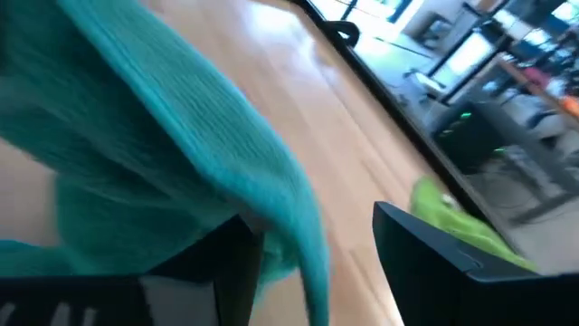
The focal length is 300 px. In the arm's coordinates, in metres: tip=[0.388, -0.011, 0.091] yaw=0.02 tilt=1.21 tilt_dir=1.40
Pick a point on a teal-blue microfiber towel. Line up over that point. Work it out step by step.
Teal-blue microfiber towel: pixel (123, 111)
Going straight down, the gripper lands at: (232, 307)
Offset right in the image ≈ -0.069 m
Offset up in the image ≈ -0.004 m
Image right, in the arm's axes = (cos(yaw), sin(yaw)) = (cos(0.02), sin(0.02)) = (1.000, 0.020)
Image up, in the arm's axes = (-sin(yaw), cos(yaw)) = (-0.020, 1.000)
Move = offset right · image right + offset up · image up = -0.069 · (1.000, 0.020) + (-0.004) · (-0.020, 1.000) = (-0.069, -0.005) m
New position = tip + move = (0.388, -0.011) + (-0.069, -0.005) = (0.319, -0.016) m
Distance to move = √((-0.069)² + (-0.005)²) = 0.069 m
Already lined up (within 0.02 m)? 0.069 ≥ 0.02, so no
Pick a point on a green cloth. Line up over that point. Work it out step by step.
Green cloth: pixel (431, 209)
Going straight down, the gripper lands at: (232, 307)
Offset right in the image ≈ 0.216 m
Offset up in the image ≈ 0.143 m
Image right, in the arm's axes = (cos(yaw), sin(yaw)) = (cos(0.02), sin(0.02)) = (1.000, 0.020)
Image up, in the arm's axes = (-sin(yaw), cos(yaw)) = (-0.020, 1.000)
Move = offset right · image right + offset up · image up = 0.216 · (1.000, 0.020) + 0.143 · (-0.020, 1.000) = (0.213, 0.147) m
New position = tip + move = (0.388, -0.011) + (0.213, 0.147) = (0.601, 0.136) m
Distance to move = √(0.213² + 0.147²) = 0.259 m
Already lined up (within 0.02 m)? 0.259 ≥ 0.02, so no
